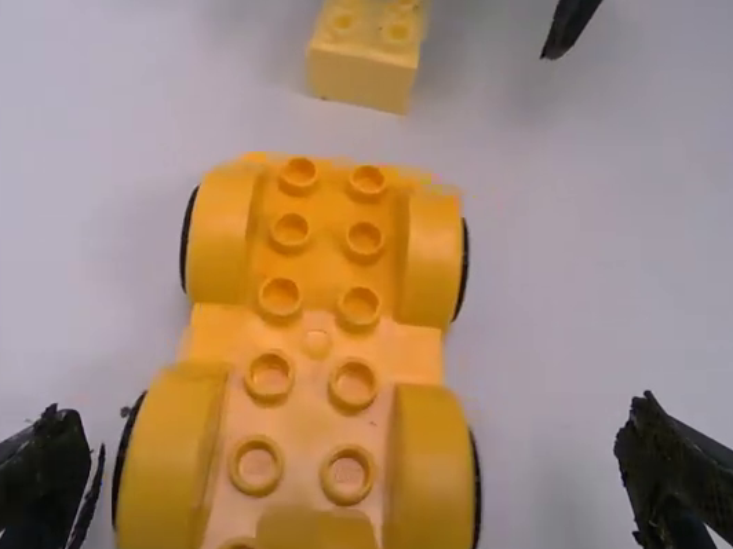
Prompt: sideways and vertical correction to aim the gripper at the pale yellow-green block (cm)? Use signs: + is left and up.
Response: (-0.5, 5.5)

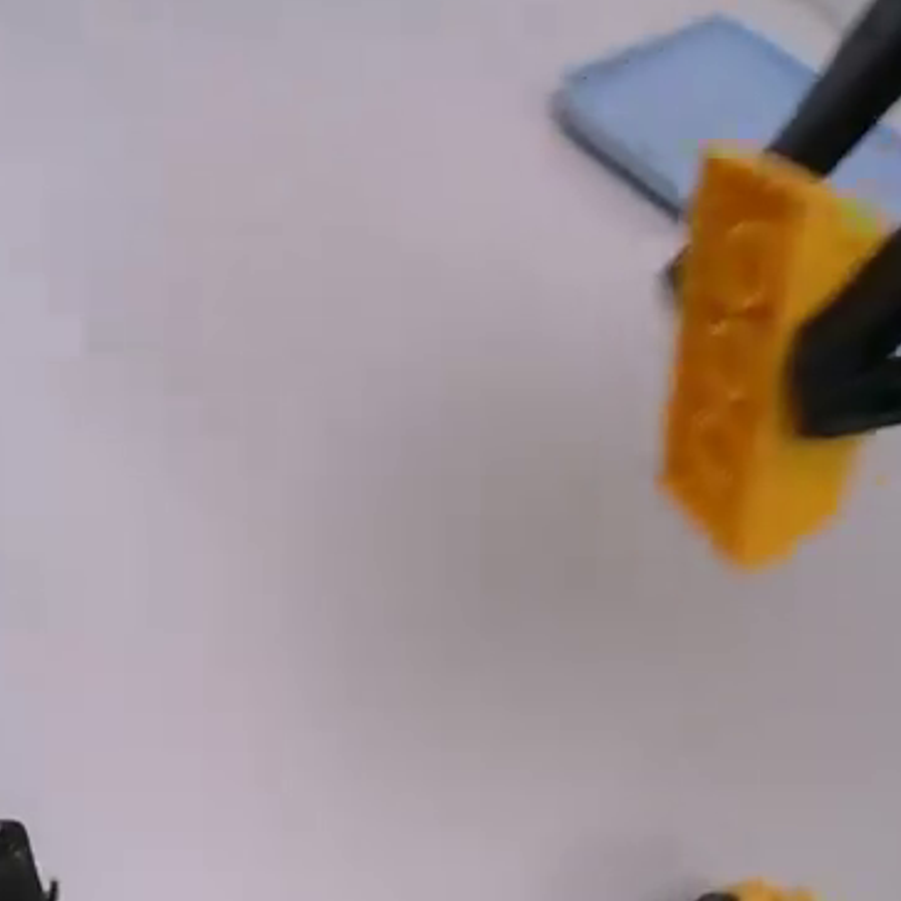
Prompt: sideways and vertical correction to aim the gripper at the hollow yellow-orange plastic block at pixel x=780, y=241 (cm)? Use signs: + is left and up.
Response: (-3.8, 4.9)

